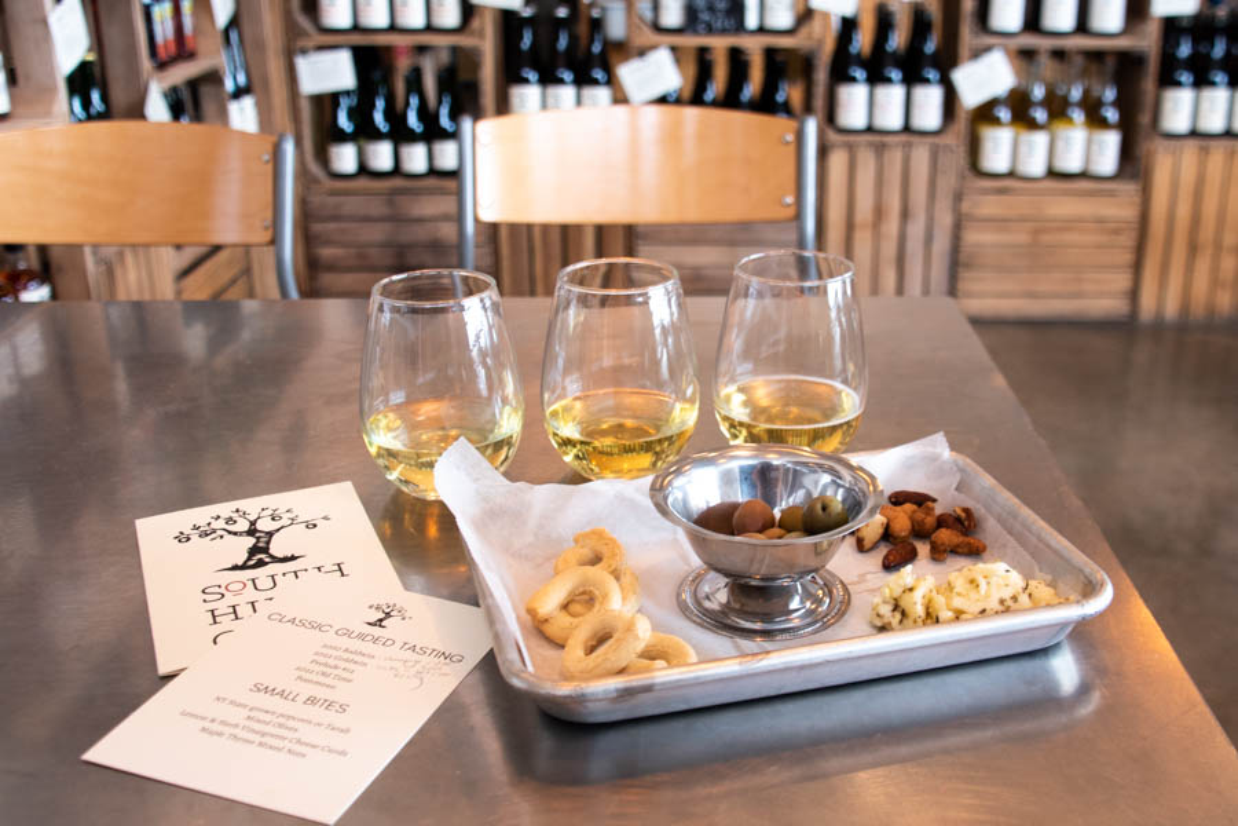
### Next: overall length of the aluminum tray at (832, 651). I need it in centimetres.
22.6

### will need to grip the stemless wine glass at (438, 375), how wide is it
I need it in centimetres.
7.3

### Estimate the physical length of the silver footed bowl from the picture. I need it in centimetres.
9.9

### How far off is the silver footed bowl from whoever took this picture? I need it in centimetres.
80.8

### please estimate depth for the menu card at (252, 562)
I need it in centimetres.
84.6

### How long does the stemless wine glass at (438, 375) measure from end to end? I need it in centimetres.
10.9

